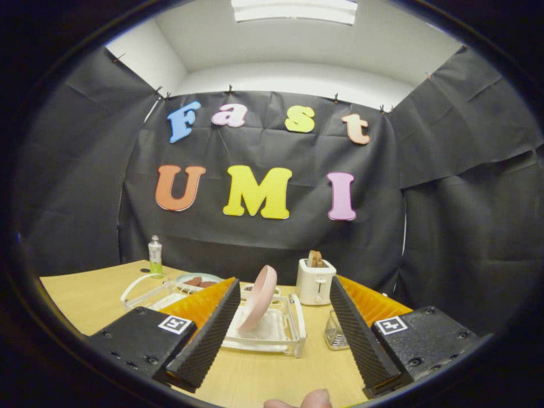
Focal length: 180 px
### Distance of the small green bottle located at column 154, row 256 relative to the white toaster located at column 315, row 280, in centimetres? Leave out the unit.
64.2

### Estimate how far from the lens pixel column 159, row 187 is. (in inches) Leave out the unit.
36.3

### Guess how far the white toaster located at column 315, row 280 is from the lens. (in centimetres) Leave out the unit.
54.6

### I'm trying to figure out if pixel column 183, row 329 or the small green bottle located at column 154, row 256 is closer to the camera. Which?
pixel column 183, row 329

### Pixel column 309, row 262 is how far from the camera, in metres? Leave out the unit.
0.654

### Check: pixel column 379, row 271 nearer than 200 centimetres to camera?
yep

